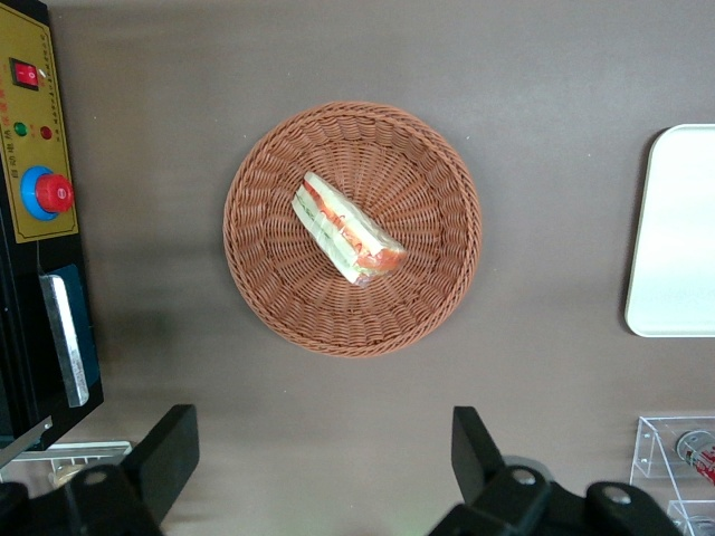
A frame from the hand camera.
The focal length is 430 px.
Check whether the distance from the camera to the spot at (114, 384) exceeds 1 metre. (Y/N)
N.
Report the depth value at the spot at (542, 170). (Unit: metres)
0.523 metres.
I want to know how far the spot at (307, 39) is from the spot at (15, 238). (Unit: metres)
0.373 metres.
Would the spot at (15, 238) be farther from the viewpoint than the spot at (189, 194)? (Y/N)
N.
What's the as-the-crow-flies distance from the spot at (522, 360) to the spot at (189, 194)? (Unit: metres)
0.483 metres.
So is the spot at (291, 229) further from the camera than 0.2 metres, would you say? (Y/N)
Y.
